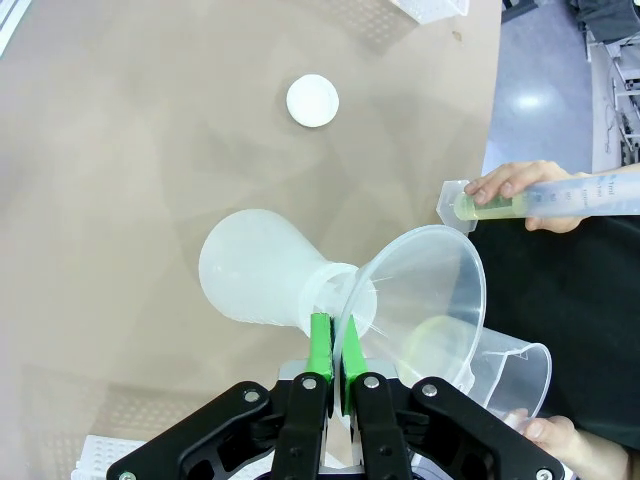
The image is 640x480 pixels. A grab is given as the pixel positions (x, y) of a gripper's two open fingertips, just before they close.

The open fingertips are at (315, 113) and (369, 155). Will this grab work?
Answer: No

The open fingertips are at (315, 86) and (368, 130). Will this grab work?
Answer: No

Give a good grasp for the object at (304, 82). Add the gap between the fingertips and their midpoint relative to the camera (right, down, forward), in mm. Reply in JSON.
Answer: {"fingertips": [[291, 69], [343, 118]], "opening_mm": 76, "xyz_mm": [-6, -157, 352]}

